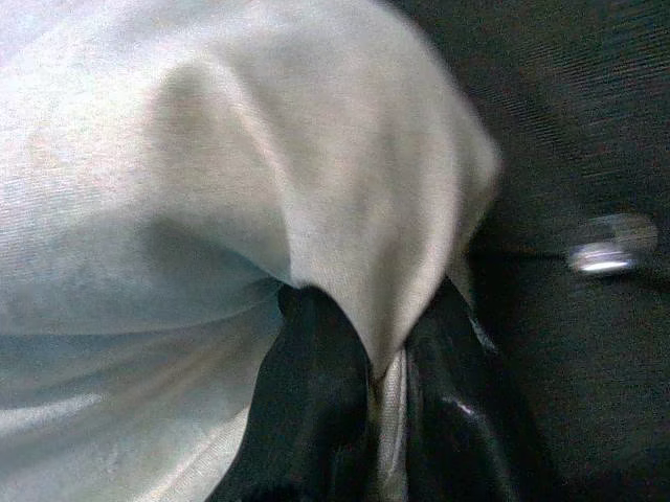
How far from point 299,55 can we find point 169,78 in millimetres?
24

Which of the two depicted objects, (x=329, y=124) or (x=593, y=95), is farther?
(x=593, y=95)

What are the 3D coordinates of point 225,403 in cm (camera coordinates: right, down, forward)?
(-2.7, 3.9, 10.6)

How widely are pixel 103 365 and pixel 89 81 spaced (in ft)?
0.199

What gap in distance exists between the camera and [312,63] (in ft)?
0.258

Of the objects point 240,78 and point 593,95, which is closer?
point 240,78

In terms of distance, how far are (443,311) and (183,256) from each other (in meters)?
0.042

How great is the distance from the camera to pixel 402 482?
0.222 feet

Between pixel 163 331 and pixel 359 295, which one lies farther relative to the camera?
pixel 163 331

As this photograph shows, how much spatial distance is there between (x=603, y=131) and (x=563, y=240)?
0.029 meters

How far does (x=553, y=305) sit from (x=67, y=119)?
0.121 m

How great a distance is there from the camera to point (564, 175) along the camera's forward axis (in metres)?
0.112

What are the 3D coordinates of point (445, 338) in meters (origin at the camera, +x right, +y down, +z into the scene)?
(0.017, 0.014, 0.065)

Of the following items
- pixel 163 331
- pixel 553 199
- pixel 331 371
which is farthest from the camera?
pixel 553 199

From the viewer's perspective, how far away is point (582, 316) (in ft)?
0.362

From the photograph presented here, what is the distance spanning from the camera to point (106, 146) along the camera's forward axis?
0.065 meters

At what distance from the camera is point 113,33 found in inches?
3.35

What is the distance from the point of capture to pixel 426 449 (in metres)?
0.064

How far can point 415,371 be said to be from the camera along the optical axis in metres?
0.065

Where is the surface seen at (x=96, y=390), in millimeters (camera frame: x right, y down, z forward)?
(-56, 34, 99)

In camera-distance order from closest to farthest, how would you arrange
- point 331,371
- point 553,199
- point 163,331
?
point 331,371 → point 163,331 → point 553,199

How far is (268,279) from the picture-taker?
0.079 metres
